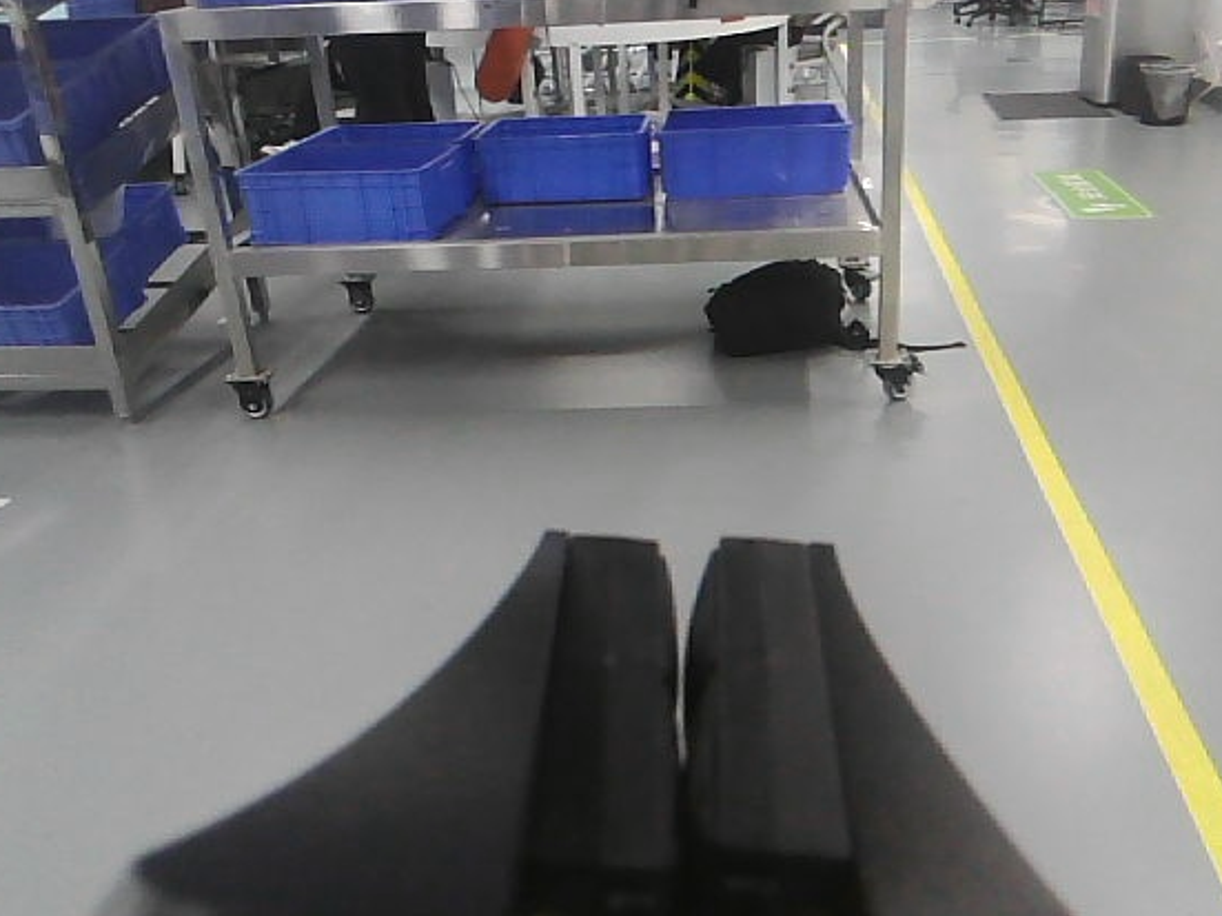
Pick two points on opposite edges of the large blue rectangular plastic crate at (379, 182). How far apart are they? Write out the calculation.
True size: about 51.6 cm
Edge pixels: (240, 187), (475, 179)
Size in pixels = sqrt((475 - 240)^2 + (187 - 179)^2) = 235 px
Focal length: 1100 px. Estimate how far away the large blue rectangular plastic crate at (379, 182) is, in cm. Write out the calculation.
Distance = focal length * true size / size in pixels = 1100 * 51.6 / 235 = 241.5 cm
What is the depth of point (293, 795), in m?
0.07
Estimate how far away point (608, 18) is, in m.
2.11
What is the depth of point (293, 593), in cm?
177.6
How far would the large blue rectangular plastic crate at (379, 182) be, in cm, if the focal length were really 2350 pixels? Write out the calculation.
Distance = focal length * true size / size in pixels = 2350 * 51.6 / 235 = 516.0 cm
